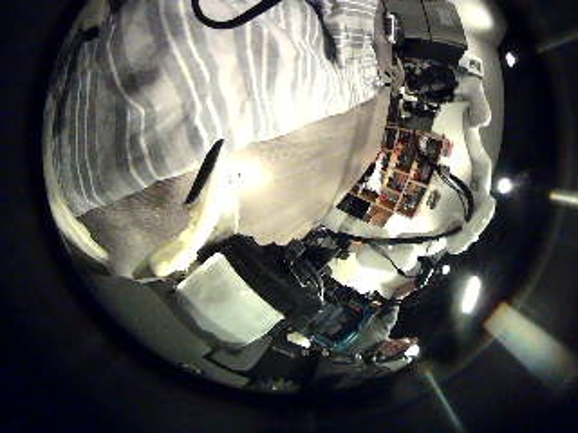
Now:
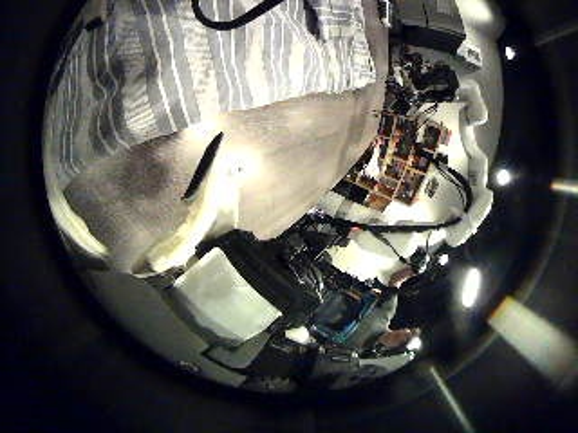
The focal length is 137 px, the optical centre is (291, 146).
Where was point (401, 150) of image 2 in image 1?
[403, 163]
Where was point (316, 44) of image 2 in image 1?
[333, 69]
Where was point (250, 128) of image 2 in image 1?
[269, 150]
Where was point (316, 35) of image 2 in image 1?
[332, 59]
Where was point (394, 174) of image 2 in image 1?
[396, 186]
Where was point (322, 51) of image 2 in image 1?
[336, 74]
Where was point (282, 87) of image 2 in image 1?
[301, 111]
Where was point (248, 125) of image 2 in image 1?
[267, 147]
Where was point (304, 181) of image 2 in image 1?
[313, 197]
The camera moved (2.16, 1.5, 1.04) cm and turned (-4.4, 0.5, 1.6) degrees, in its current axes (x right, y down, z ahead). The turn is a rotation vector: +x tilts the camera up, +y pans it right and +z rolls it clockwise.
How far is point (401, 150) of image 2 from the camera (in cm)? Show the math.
Same point in image 1: (403, 163)
Lens distortion: too large to triangulate
Depth by eye: about 196.2 cm
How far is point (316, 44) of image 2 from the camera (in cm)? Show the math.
Same point in image 1: (333, 69)
Lens distortion: too large to triangulate
Depth by eye: about 18.4 cm
